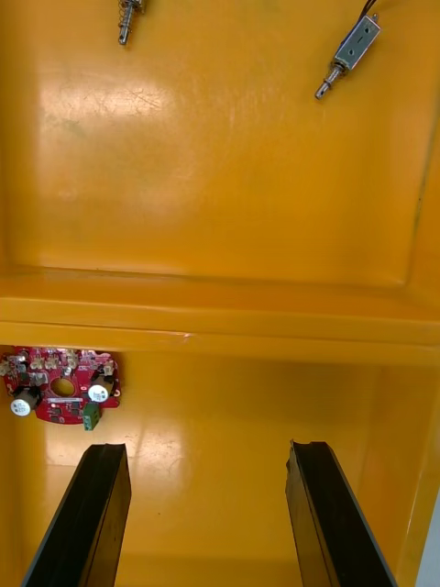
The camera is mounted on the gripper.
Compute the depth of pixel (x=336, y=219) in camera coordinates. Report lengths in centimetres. 26.2 cm.
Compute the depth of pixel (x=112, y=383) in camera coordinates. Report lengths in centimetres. 27.2 cm.
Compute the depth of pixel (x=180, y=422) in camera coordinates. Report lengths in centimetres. 29.9 cm.
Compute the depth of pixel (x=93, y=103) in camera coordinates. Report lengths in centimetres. 24.4 cm.
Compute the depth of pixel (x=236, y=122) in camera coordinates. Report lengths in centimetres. 24.7 cm.
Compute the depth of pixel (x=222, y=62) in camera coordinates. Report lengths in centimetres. 23.8 cm.
